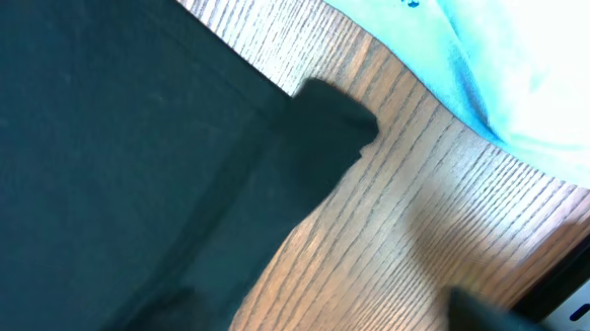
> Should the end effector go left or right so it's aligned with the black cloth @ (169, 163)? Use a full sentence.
Measured against the claw, the black cloth @ (169, 163) lies left.
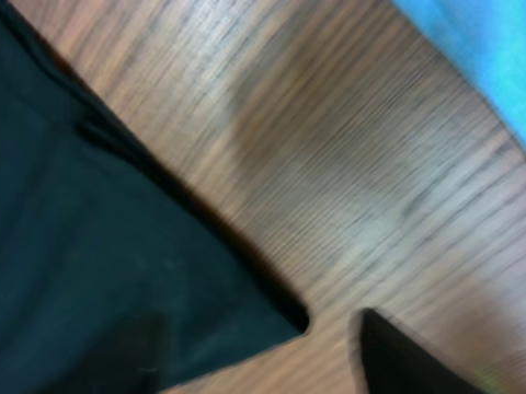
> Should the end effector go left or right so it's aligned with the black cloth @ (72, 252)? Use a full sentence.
Measured against the claw, the black cloth @ (72, 252) lies left.
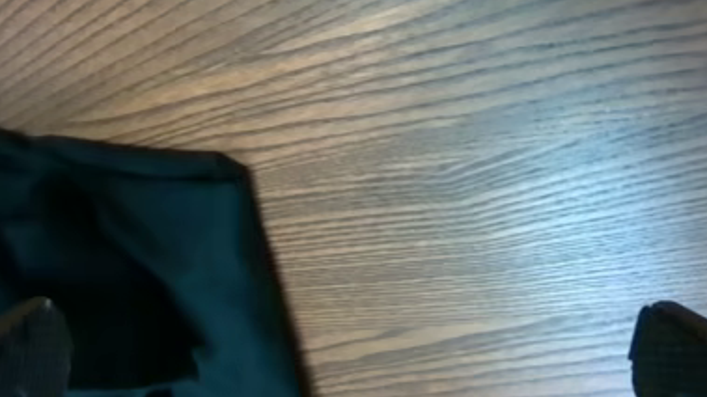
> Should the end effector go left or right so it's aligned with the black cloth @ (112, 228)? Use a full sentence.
Measured against the claw, the black cloth @ (112, 228) lies left.
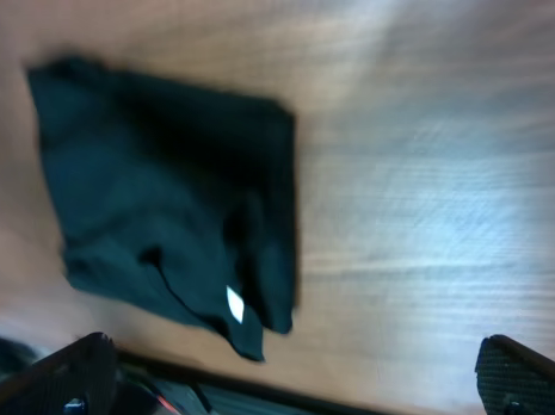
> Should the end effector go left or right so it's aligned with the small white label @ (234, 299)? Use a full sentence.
Measured against the claw, the small white label @ (234, 299) lies left.
